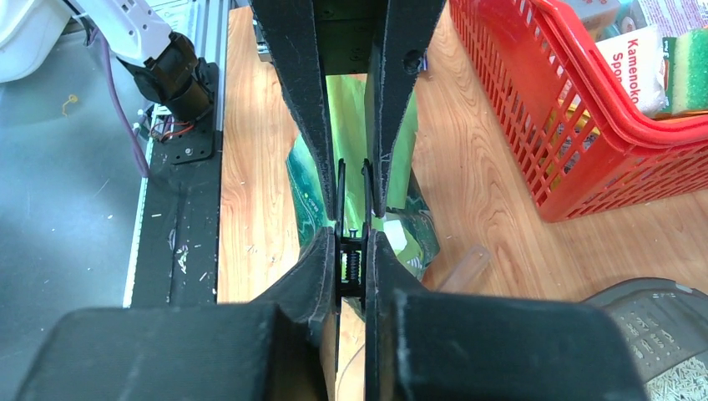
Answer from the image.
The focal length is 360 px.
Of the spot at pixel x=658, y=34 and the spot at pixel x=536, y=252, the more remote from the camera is the spot at pixel x=536, y=252.
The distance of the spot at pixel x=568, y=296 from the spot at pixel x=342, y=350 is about 258 mm.
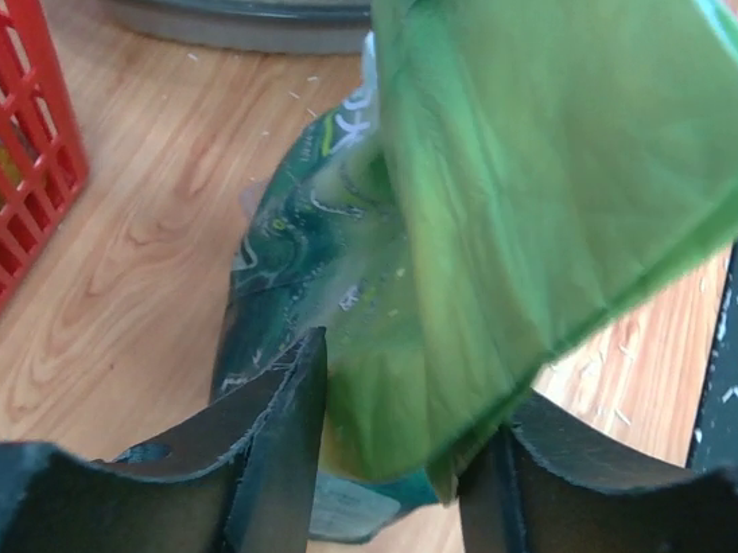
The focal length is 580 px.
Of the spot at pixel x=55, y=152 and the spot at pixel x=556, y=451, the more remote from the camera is the spot at pixel x=55, y=152.
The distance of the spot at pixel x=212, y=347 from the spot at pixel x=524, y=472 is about 298 mm.
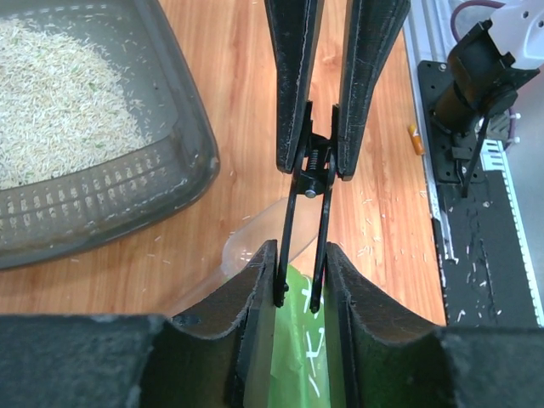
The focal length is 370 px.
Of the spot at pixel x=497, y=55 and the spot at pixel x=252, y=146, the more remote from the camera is the spot at pixel x=252, y=146.
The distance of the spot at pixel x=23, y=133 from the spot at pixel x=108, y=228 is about 188 mm.
